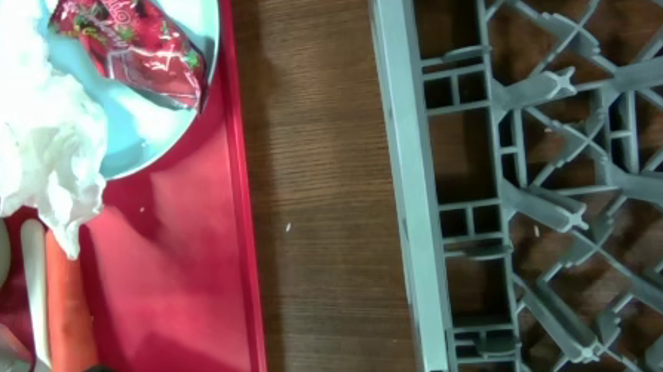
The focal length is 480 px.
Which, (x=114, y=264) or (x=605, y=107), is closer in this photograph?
(x=605, y=107)

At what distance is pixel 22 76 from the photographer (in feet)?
0.93

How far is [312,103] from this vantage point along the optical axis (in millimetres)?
291

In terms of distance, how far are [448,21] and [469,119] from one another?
0.05 m

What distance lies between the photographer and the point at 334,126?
0.952 feet

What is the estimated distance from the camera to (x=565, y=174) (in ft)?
0.87

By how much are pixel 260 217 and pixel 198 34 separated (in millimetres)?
117

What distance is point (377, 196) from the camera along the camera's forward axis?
291 millimetres

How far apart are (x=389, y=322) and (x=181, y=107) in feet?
0.60

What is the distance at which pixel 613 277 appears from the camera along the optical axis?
0.27m

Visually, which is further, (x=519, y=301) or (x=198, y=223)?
(x=198, y=223)

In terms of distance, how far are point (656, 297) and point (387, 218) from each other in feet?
0.45

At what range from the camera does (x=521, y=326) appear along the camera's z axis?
27.9 cm

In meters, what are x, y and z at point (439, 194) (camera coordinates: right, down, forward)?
(0.061, 0.006, 0.282)

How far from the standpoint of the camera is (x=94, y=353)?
0.32 meters

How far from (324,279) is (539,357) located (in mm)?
131

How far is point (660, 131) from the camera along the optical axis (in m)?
0.25

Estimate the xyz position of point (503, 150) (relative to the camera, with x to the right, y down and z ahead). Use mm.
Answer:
(89, -18, 260)

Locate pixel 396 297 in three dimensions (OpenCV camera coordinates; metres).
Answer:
(0.039, 0.068, 0.295)

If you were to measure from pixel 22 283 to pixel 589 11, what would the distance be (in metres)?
0.40
